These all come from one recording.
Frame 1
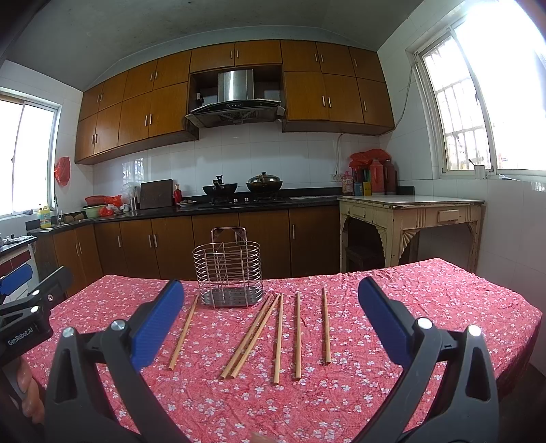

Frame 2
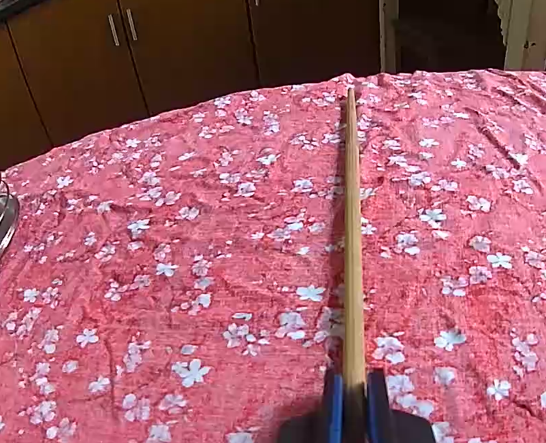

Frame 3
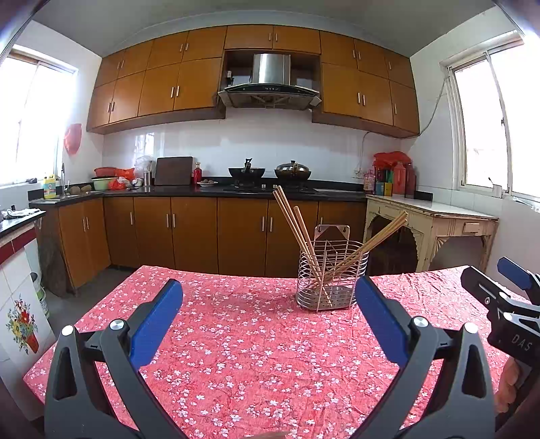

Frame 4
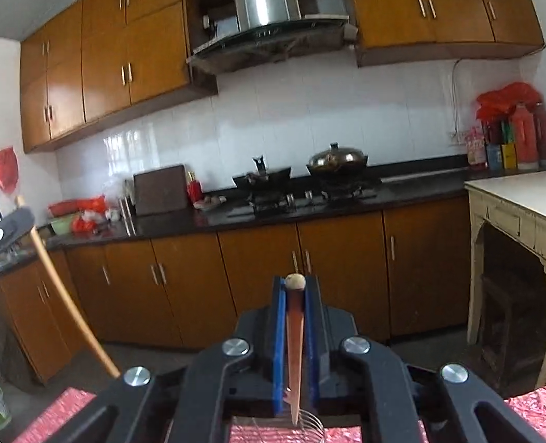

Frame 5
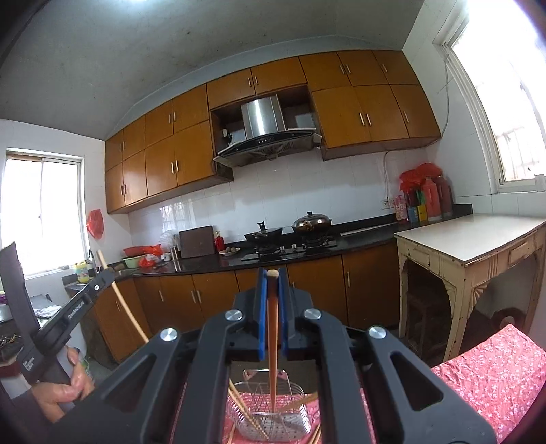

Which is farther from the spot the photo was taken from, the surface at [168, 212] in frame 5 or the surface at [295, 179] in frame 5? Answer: The surface at [168, 212] in frame 5 is farther.
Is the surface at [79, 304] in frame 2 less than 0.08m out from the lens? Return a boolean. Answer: false
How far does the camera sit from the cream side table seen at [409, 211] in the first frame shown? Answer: About 0.76m.
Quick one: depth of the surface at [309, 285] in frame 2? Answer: 0.15m.
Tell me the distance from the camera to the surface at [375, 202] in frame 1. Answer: Close to 0.91m.
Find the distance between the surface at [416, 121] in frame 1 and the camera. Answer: Close to 1.32m.
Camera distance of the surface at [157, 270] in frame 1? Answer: Roughly 1.55m.
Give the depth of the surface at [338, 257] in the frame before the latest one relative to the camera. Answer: 1.34m.
